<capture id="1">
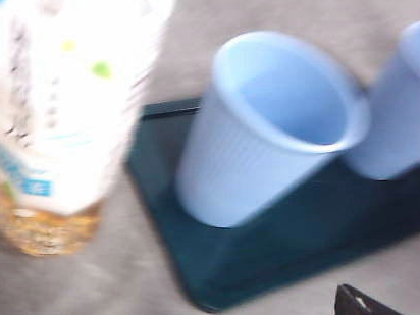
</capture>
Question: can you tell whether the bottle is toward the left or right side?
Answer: left

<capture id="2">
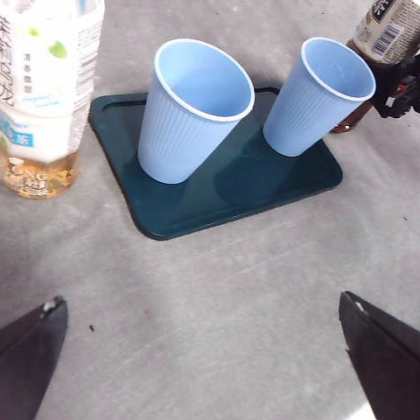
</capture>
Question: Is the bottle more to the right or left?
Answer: left

